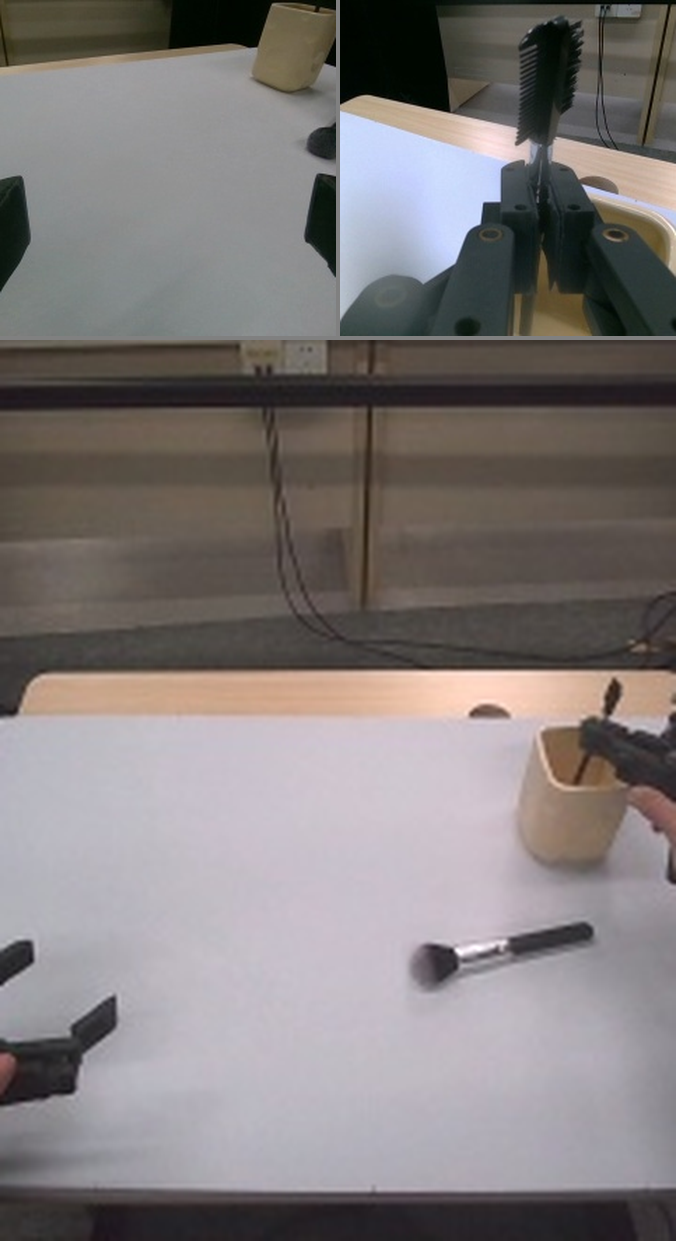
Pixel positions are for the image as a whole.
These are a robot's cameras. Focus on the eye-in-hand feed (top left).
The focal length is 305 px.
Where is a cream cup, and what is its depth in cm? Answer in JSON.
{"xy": [297, 45], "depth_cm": 41.3}
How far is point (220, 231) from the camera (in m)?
0.216
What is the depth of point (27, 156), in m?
0.267
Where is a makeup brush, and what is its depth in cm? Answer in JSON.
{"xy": [333, 132], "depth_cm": 30.7}
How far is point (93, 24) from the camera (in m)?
1.609
